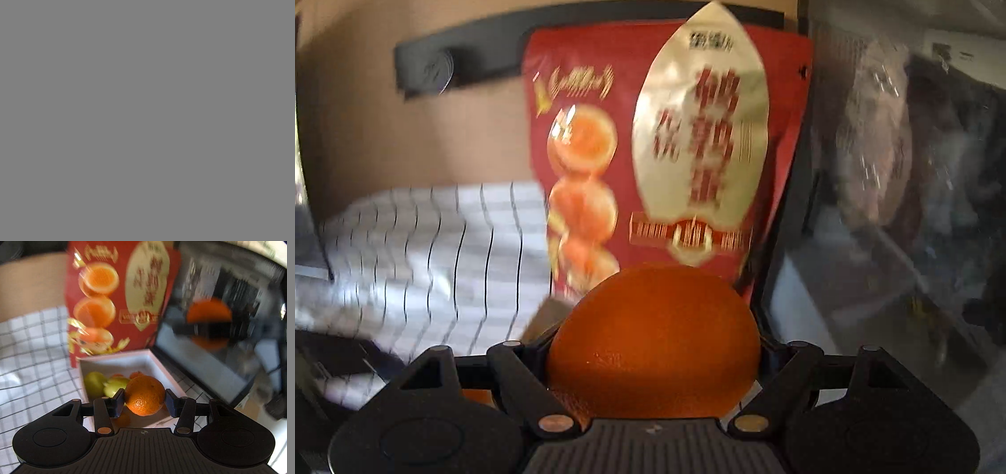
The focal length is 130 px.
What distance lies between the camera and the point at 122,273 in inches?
9.10

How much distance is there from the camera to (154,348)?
1.495 ft

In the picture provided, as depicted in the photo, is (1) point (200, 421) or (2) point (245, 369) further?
(1) point (200, 421)

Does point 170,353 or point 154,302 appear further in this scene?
point 170,353

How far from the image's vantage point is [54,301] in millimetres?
252

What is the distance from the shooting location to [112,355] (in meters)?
0.32

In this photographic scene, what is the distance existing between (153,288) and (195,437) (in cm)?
30.5

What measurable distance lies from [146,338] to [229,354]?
223 mm

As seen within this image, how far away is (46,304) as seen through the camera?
24.1cm

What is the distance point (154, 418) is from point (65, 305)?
342 millimetres

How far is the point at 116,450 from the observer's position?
4.7cm

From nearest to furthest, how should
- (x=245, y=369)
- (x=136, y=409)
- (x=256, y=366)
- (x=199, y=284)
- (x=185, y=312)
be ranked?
(x=136, y=409)
(x=256, y=366)
(x=245, y=369)
(x=199, y=284)
(x=185, y=312)

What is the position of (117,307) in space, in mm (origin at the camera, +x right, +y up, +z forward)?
(-57, 109, 268)

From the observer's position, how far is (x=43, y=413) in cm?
21.6

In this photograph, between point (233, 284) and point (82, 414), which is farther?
point (233, 284)

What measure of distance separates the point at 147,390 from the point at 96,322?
213 mm

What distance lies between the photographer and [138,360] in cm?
37.0

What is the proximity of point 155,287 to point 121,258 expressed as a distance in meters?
0.11

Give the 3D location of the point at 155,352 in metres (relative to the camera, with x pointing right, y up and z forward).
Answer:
(0.039, 0.022, 0.465)

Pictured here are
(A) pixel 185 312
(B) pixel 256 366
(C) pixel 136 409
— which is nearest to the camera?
(C) pixel 136 409

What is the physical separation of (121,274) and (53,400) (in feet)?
1.03

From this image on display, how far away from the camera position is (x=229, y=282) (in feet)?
0.79

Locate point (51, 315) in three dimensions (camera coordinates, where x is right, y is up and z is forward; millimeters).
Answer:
(-228, 109, 264)
